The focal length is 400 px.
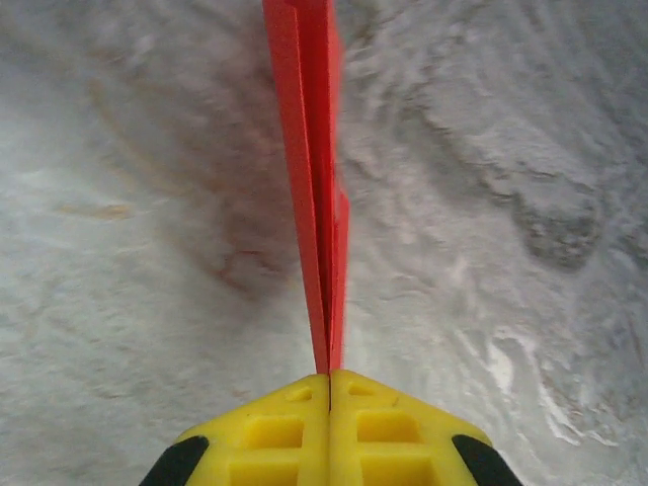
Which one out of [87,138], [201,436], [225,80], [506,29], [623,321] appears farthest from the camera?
[623,321]

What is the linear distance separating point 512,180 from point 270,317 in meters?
0.20

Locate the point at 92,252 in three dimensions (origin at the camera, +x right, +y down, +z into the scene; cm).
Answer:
(-8.4, 0.3, 14.2)

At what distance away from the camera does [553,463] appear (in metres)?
0.27

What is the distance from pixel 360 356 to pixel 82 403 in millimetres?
118

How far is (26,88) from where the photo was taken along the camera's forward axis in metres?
0.14

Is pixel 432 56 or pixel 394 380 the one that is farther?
pixel 432 56

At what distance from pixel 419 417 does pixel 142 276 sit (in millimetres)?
119

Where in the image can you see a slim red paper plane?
(309,152)

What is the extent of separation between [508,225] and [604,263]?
0.13 m

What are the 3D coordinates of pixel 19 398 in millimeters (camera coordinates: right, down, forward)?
(-99, 50, 127)

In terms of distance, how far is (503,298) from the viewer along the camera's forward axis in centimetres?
25.7

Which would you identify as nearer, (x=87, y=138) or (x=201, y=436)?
(x=201, y=436)

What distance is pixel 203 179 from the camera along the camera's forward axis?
0.543 feet

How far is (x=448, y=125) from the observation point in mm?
247

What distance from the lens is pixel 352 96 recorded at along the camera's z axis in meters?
0.21

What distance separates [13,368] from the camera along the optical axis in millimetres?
127

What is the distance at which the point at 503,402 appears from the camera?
0.25m
